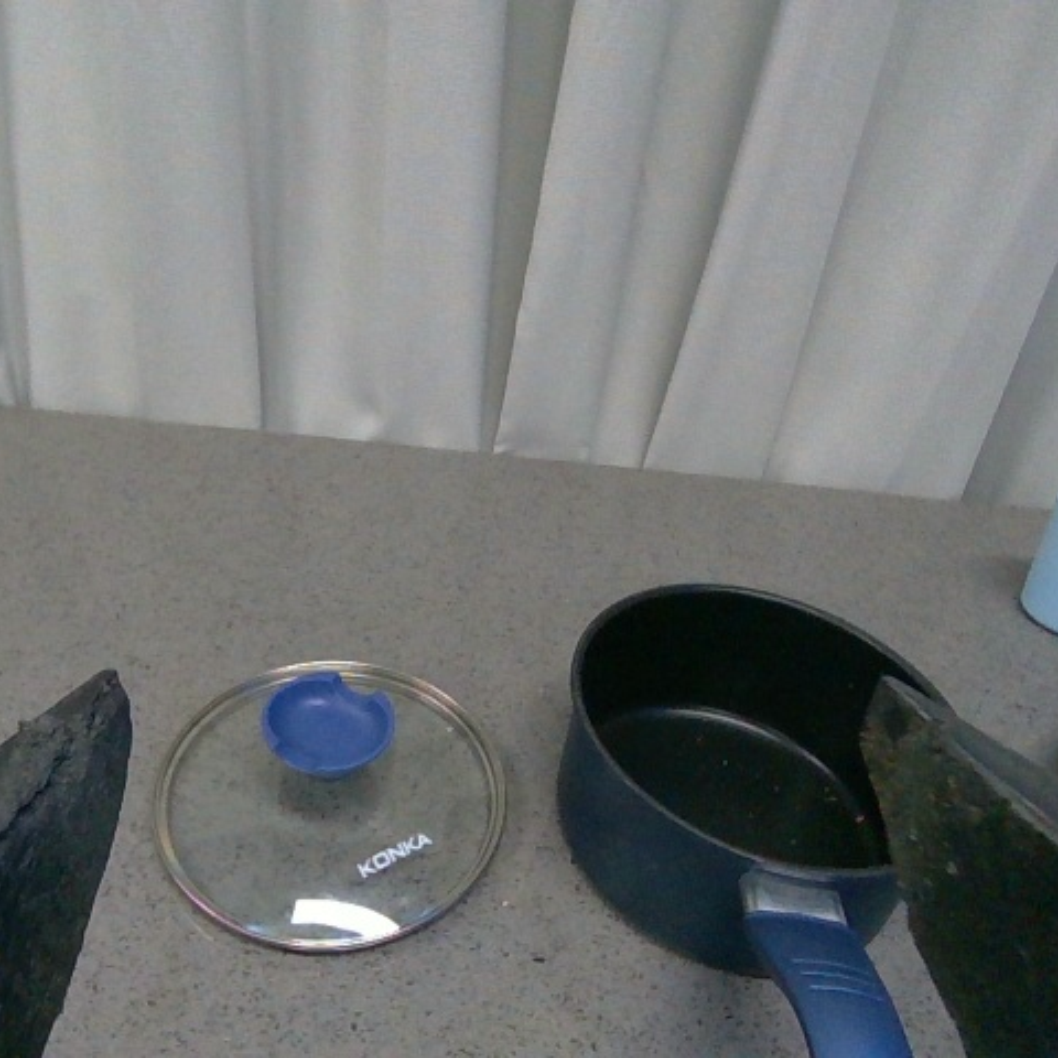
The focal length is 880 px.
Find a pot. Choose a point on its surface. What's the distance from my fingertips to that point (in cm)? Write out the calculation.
Where the fingertips would meet: at (499, 702), depth ≈ 10.2 cm
Pot: at (715, 799), depth ≈ 44.0 cm
Ahead = object depth − fingertip depth = 44.0 − 10.2 = 33.8 cm
Right of the fingertips ≈ 14.3 cm
Down from the fingertips ≈ 11.0 cm
Straight-line distance = √(ahead² + right² + down²) = √(33.8² + 14.3² + 11.0²) = 38.3 cm
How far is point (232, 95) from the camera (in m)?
0.61
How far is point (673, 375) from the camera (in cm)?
68.0
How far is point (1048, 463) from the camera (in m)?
0.72
